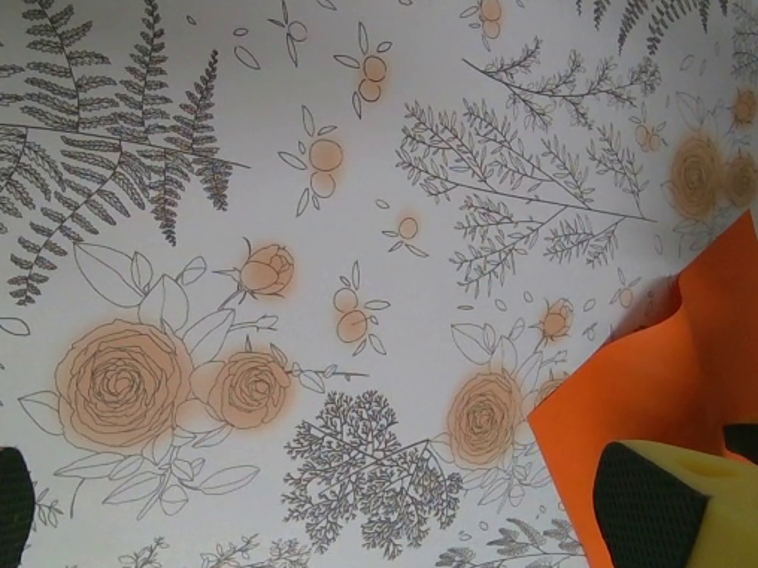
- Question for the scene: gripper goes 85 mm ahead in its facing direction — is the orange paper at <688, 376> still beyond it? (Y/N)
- Y
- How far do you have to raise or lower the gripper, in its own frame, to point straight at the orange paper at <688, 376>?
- 110 mm down
